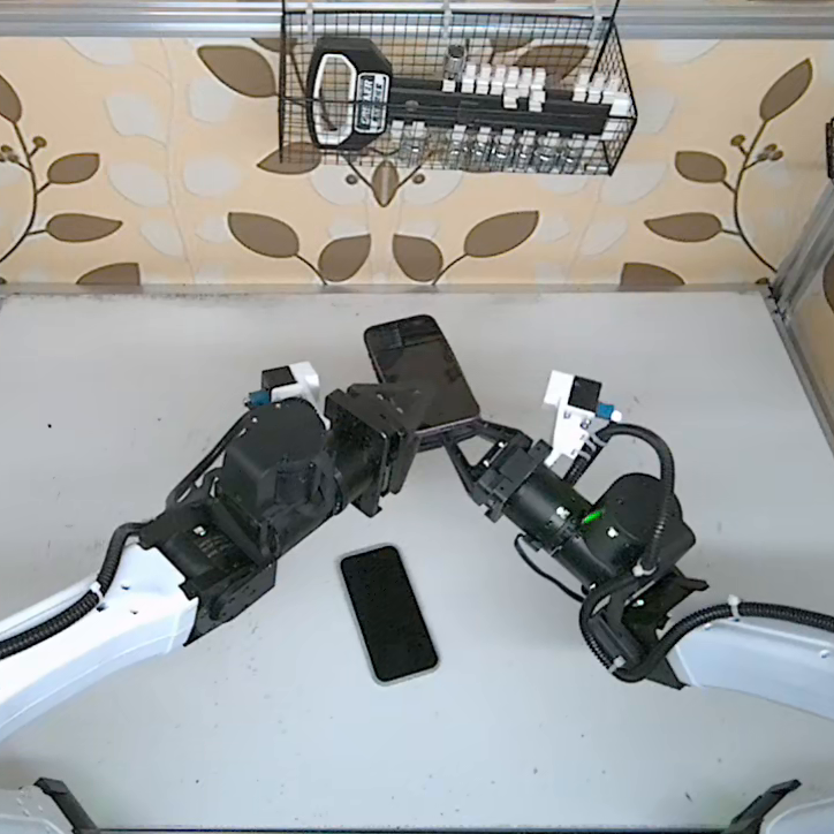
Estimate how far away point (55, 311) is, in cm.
122.2
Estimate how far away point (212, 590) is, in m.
0.555
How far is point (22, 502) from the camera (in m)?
1.017
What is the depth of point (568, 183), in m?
1.117
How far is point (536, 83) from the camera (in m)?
0.827
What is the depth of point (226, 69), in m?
0.992
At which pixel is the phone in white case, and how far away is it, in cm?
(391, 620), 90.3 cm
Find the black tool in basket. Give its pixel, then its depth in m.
(354, 100), 0.853 m
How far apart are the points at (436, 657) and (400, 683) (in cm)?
4.6
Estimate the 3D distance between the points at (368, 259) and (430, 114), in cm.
39.0
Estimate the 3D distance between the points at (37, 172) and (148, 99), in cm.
19.8
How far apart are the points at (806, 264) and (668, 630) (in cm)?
78.3
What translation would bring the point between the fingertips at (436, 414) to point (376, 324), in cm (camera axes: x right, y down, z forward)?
-5.1, -8.5, 5.7
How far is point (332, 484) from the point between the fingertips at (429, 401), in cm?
14.5
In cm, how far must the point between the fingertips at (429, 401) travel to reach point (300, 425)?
19.7
